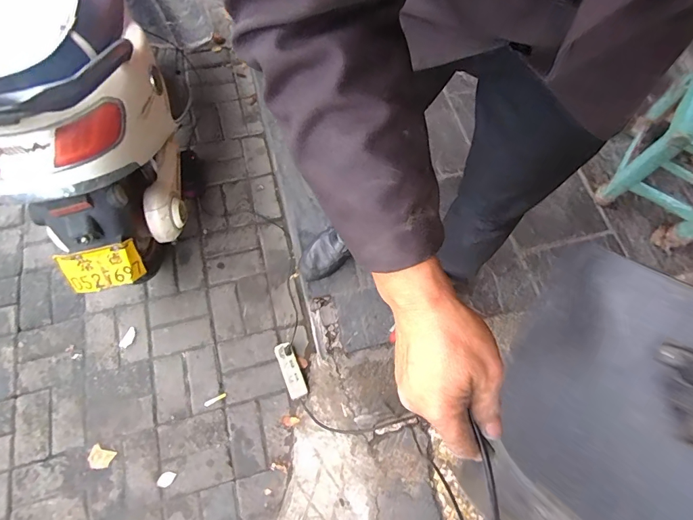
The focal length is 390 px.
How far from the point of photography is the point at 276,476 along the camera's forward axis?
1.130m

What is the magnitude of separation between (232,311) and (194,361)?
0.193 meters

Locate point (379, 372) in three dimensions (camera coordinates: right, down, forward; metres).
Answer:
(0.088, 0.293, 1.020)

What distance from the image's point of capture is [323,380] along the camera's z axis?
1130 mm

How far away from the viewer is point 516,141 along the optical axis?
1.808 ft

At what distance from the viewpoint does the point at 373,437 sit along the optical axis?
1038 mm

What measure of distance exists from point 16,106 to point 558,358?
0.945 meters

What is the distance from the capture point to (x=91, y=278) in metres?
1.012

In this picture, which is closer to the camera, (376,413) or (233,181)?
(376,413)

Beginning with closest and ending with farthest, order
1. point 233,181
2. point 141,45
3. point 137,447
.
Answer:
point 141,45
point 137,447
point 233,181

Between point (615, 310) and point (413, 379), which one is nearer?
point (413, 379)

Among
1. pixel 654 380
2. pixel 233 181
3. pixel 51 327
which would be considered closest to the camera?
pixel 654 380

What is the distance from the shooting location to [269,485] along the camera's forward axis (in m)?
1.123

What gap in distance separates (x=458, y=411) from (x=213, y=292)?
47.02 inches

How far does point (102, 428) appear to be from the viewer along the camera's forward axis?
116.9 centimetres

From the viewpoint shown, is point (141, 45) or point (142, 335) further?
point (142, 335)

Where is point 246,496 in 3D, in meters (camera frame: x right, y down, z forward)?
(-0.287, 0.677, 1.117)

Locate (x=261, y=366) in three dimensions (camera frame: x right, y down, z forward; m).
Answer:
(-0.268, 0.337, 1.233)

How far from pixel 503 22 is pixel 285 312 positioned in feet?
3.754

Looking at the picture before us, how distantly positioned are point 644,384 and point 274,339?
106.6cm

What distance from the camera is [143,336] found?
4.169 ft

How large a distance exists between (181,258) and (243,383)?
0.503 metres

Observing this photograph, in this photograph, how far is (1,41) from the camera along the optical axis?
1.027m
